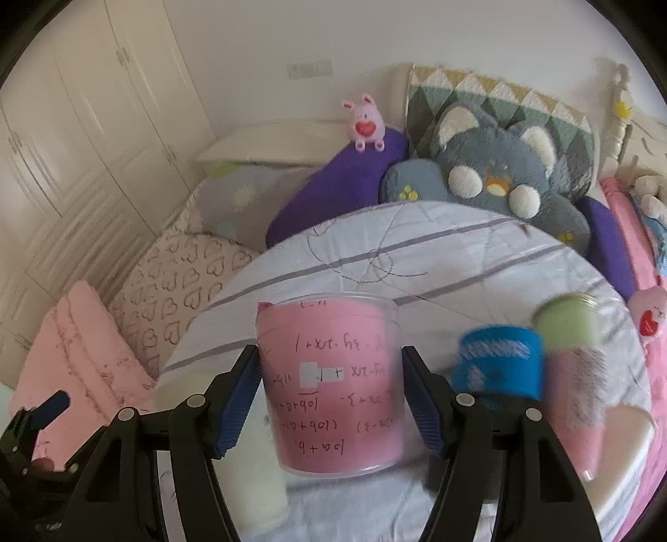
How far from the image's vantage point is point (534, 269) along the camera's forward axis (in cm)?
20.6

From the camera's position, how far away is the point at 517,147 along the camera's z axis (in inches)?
18.53

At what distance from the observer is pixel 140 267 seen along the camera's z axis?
102.1 centimetres

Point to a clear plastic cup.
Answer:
(333, 387)

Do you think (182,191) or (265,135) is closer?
(265,135)

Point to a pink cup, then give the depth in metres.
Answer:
(333, 410), 0.082 metres

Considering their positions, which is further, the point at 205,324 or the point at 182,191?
the point at 182,191

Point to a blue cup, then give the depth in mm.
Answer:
(500, 367), 119 mm

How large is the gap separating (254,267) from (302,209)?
30.1cm

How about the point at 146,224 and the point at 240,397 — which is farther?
the point at 146,224

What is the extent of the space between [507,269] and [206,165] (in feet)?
4.82

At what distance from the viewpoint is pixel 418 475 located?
0.14m

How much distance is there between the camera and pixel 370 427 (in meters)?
0.08

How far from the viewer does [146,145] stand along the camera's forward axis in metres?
1.11

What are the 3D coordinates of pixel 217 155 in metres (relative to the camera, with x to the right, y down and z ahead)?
(-0.590, -0.680, 1.133)

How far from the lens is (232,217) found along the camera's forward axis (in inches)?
35.27

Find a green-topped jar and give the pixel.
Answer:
(567,321)

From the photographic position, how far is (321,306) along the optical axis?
95 millimetres

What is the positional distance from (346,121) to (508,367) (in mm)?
1255

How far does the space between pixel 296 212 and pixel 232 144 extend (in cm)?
98.1

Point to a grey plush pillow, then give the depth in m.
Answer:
[492, 166], 0.530 m

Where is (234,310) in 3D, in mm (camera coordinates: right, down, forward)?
(-94, 25, 242)
